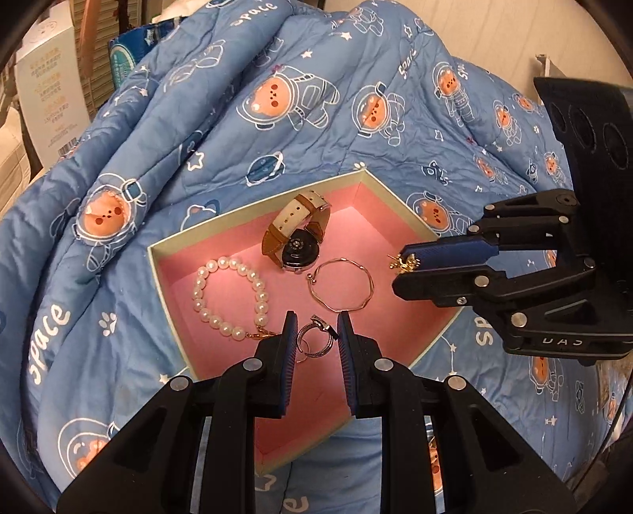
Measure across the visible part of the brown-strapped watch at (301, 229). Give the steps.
Real size ≈ 6.1 cm
Opposite edges: (275, 264), (325, 200)
Size in the image = √((325 − 275)² + (264 − 200)²) = 81 px
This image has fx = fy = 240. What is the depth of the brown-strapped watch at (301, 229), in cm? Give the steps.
Distance = focal length × real size / size in the image = 240 × 6.1 / 81 = 18.1 cm
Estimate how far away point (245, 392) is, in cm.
6.3
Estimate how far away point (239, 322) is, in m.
0.162
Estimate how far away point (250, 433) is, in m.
0.051
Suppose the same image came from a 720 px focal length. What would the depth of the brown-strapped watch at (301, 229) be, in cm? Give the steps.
Distance = focal length × real size / size in the image = 720 × 6.1 / 81 = 54.2 cm
